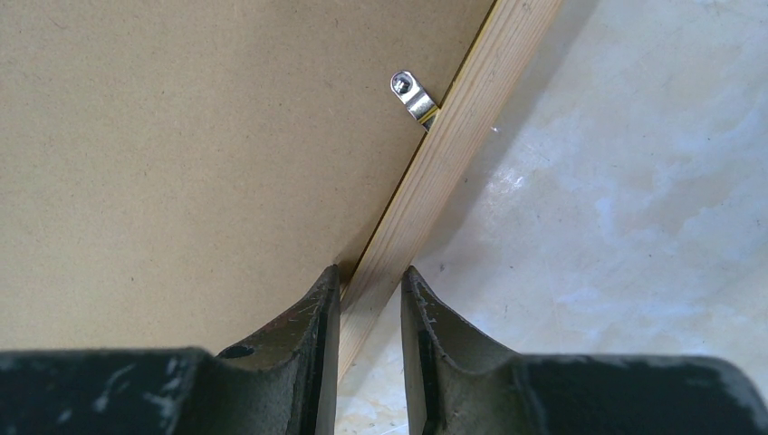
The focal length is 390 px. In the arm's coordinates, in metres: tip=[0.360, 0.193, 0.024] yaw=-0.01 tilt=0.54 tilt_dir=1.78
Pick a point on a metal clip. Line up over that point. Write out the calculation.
Metal clip: at (407, 86)
Spot straight below the gripper: (373, 274)
Error right in the picture ~ 0.010 m
Error up in the picture ~ 0.068 m
Picture right, in the arm's axes = (cos(yaw), sin(yaw)) = (cos(-0.01), sin(-0.01)) = (1.000, -0.010)
Picture up, in the arm's axes = (-sin(yaw), cos(yaw)) = (0.010, 1.000)
Move = error right * picture right + error up * picture up = 0.010 * (1.000, -0.010) + 0.068 * (0.010, 1.000) = (0.011, 0.068) m
Goal = tip + move = (0.360, 0.193) + (0.011, 0.068) = (0.371, 0.261) m
Distance to move = sqrt(0.011**2 + 0.068**2) = 0.069 m
Lined up before the move (within 0.02 m)? 0.069 >= 0.02, so no
